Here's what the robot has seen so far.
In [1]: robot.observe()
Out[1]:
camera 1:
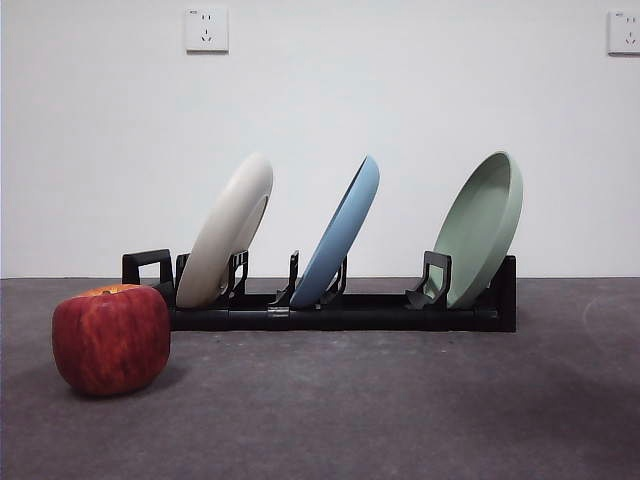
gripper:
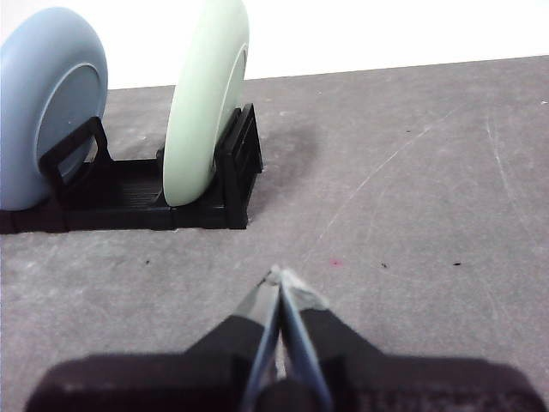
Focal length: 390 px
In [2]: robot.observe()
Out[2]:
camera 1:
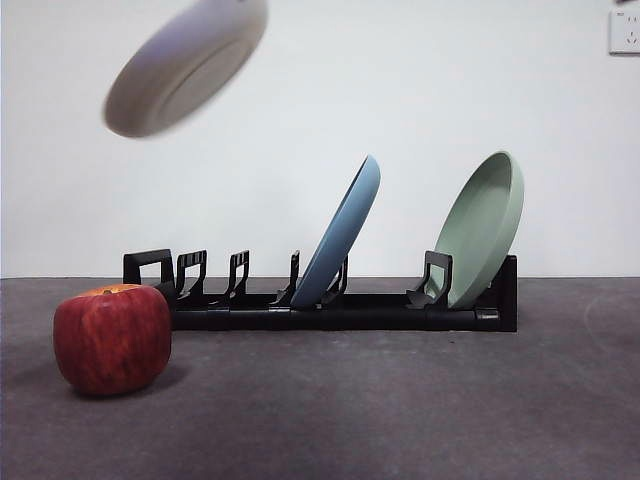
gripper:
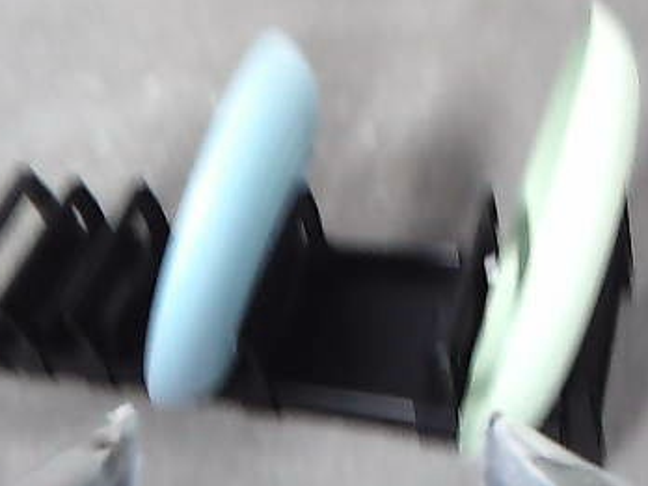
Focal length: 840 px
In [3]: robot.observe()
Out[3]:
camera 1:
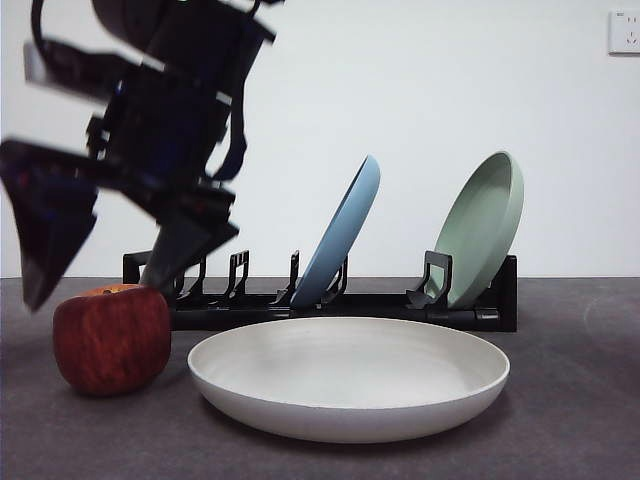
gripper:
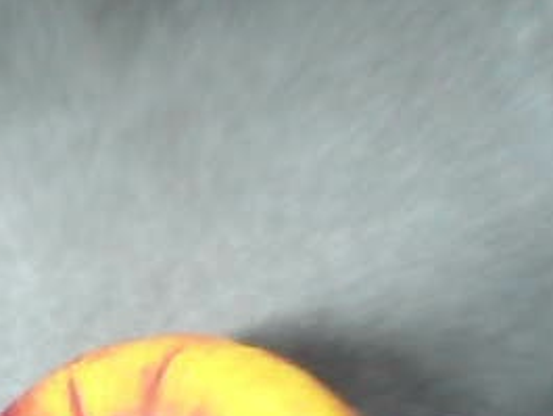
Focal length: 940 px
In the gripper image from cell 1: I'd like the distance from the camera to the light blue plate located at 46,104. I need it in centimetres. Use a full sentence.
The estimated depth of the light blue plate located at 46,104 from the camera is 31.8 cm.
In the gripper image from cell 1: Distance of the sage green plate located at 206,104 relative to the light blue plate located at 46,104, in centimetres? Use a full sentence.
In the real scene, the light blue plate located at 46,104 and the sage green plate located at 206,104 are separated by 14.7 cm, point to point.
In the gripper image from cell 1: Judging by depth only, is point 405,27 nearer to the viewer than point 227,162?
no
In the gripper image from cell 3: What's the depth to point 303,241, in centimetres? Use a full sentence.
Point 303,241 sits 19.3 cm from the camera.
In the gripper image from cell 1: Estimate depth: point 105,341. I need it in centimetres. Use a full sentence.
In camera coordinates, point 105,341 has a depth of 26.6 cm.
